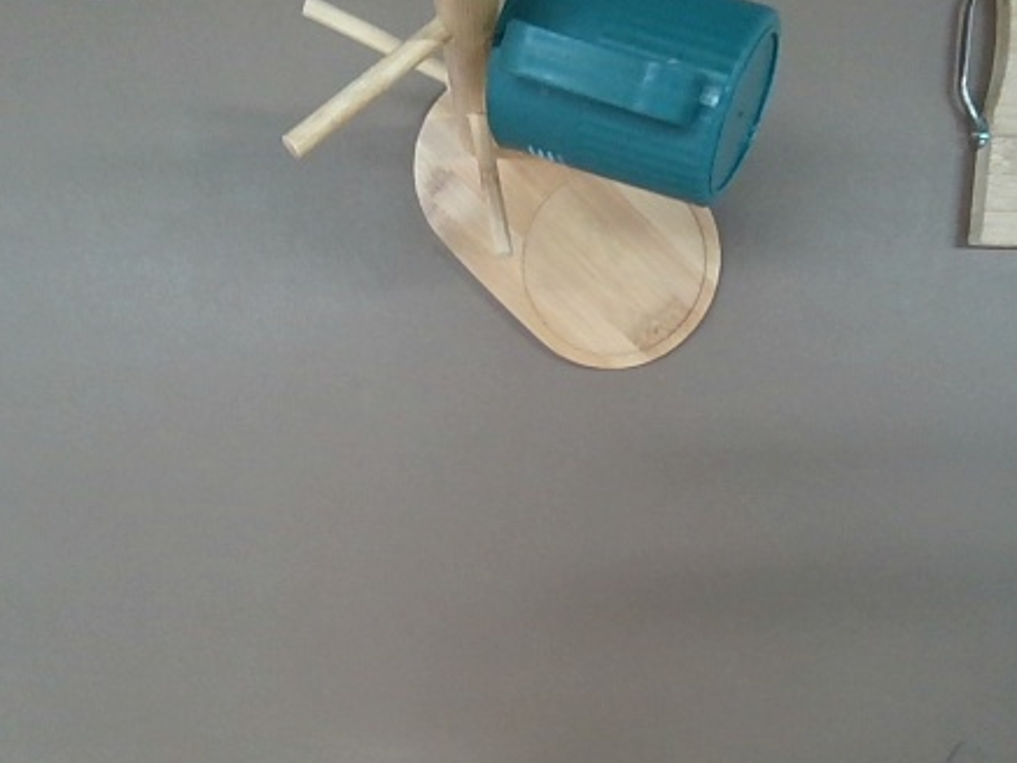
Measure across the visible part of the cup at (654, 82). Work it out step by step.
True size ~ 11.4 cm
Opposite edges: (492, 35), (761, 114)
Size in the image = sqrt((761 - 492)**2 + (114 - 35)**2) = 280 px
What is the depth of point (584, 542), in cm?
62.9
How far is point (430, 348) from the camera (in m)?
0.60
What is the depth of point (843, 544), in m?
0.63
